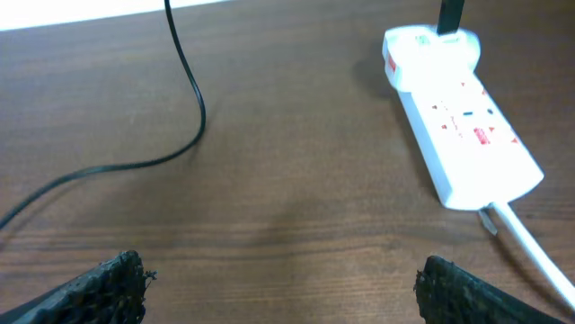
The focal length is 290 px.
<question>how far away is pixel 517,165 from pixel 560,290
Report lengths in cm.</question>
<answer>8.0 centimeters.</answer>
<question>how far away is pixel 361,15 from pixel 446,88
Report lengths in cm.</question>
<answer>20.0 centimeters.</answer>
<question>how far away is pixel 401,212 from pixel 93,264
Report lengths in cm.</question>
<answer>22.9 centimeters.</answer>
<question>Along the viewing direction, how far away is pixel 446,88? Report lengths in cm.</question>
<answer>24.9 centimeters.</answer>
